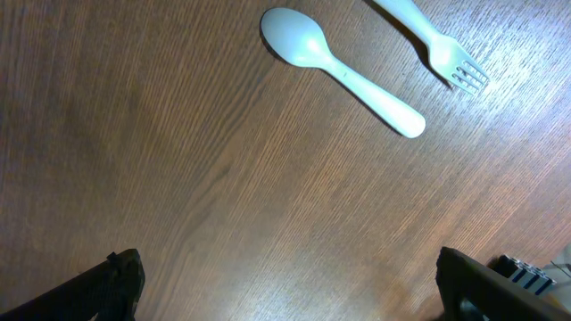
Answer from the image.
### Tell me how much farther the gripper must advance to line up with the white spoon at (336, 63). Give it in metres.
0.162 m

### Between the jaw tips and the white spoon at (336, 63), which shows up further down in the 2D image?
the jaw tips

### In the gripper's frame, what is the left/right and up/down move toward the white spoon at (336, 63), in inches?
right 1.6 in, up 1.8 in

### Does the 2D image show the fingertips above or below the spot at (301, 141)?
below

